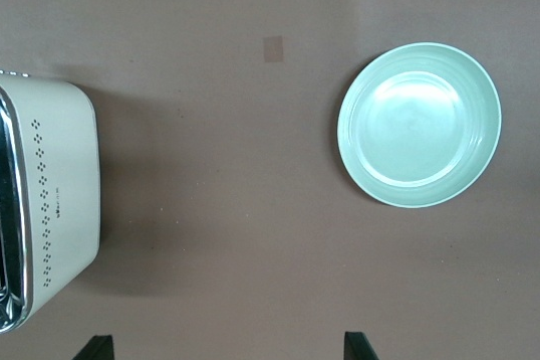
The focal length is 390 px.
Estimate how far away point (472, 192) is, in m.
0.510
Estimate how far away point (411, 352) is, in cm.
56.2
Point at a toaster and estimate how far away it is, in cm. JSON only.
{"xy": [15, 150], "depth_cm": 33.0}
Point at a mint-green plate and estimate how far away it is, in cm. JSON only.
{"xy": [419, 123], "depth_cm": 48.7}
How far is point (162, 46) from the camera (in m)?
0.479
